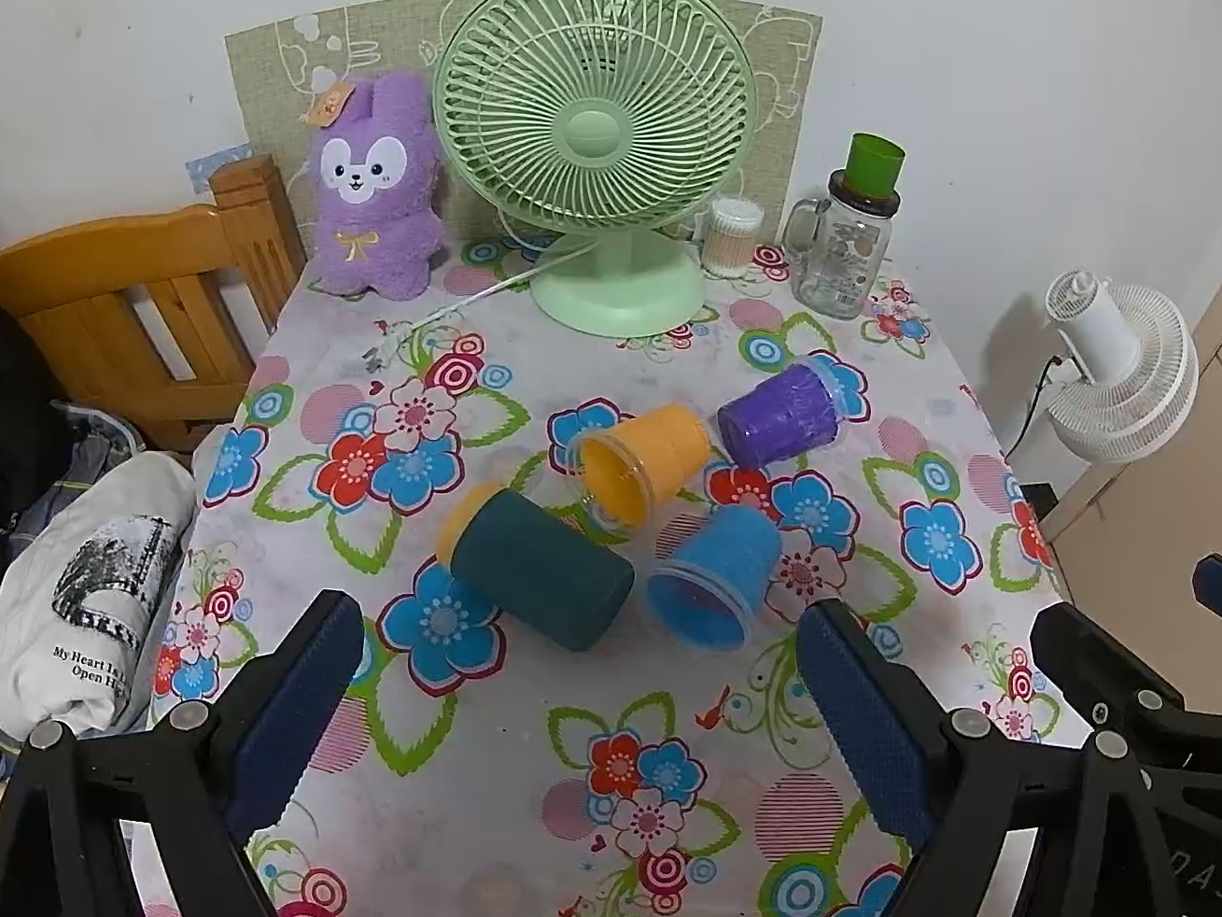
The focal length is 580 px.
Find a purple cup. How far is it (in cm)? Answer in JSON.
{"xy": [786, 415], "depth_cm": 39.3}
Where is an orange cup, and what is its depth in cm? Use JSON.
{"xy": [636, 465], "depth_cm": 34.5}
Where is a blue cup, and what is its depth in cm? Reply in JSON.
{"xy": [688, 600], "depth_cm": 36.0}
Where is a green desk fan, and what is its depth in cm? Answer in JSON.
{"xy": [595, 91], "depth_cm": 30.8}
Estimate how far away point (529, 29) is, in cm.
28.4
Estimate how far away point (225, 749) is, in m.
0.063
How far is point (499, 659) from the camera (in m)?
0.339
